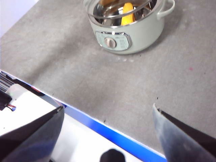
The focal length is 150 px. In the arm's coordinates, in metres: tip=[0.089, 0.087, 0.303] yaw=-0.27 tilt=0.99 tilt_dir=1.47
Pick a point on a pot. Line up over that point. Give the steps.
Pot: pixel (135, 37)
Going straight down, the gripper lands at: (140, 161)
Offset right in the picture ~ 0.026 m (measured parallel to the ground, though from here the point appears left of the landing spot)
Offset up in the picture ~ 0.309 m
Picture right, in the arm's axes = (cos(yaw), sin(yaw)) = (cos(-0.27), sin(-0.27)) = (0.964, -0.267)
Picture up, in the arm's axes = (-sin(yaw), cos(yaw)) = (0.267, 0.964)
Move = offset right * picture right + offset up * picture up = 0.026 * (0.964, -0.267) + 0.309 * (0.267, 0.964) = (0.108, 0.291) m
Goal = tip + move = (0.089, 0.087) + (0.108, 0.291) = (0.197, 0.378) m
Distance to move = sqrt(0.108**2 + 0.291**2) = 0.310 m
Lined up before the move (within 0.02 m)? 0.310 >= 0.02, so no
